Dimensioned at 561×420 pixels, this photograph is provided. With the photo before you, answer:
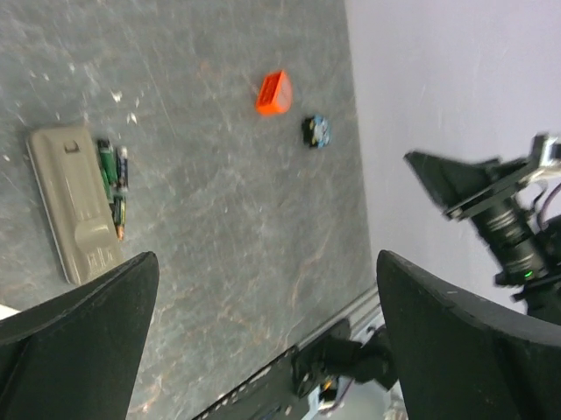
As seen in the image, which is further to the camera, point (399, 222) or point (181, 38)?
point (399, 222)

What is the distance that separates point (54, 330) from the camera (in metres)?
0.076

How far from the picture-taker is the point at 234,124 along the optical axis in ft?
1.653

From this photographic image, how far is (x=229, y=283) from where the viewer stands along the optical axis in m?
0.478

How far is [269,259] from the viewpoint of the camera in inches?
21.62

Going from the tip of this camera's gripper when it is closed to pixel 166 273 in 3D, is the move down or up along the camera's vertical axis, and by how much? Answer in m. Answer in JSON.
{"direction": "down", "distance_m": 0.048}

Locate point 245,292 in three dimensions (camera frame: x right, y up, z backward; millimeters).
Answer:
(-46, -110, -503)

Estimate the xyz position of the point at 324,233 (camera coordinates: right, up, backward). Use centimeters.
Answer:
(8.0, -4.2, -69.4)

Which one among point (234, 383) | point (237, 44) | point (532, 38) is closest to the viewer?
point (234, 383)

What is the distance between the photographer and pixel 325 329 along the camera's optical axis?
671mm

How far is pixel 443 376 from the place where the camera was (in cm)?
9.2

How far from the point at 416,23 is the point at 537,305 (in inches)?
24.21

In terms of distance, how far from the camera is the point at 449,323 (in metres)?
0.089

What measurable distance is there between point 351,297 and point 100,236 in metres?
0.566

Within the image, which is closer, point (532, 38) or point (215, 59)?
point (215, 59)

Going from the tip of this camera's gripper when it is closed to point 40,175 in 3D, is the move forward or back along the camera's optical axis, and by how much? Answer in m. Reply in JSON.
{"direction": "forward", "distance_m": 0.143}

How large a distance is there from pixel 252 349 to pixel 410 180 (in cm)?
52.9

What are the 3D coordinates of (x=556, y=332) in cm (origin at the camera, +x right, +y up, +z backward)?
(5.2, -2.3, -7.2)

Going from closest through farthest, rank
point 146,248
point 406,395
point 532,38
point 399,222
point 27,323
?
point 27,323, point 406,395, point 146,248, point 532,38, point 399,222

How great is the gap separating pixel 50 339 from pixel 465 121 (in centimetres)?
84.0

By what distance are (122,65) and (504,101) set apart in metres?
0.693

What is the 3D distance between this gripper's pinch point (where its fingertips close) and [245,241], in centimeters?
36.3

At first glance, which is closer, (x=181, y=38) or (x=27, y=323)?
(x=27, y=323)

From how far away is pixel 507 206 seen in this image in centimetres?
44.3

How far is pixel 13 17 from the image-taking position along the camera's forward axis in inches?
11.44

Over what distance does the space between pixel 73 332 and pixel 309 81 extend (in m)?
0.658

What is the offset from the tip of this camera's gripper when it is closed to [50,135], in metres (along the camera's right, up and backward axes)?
(-0.177, 0.079, -0.146)
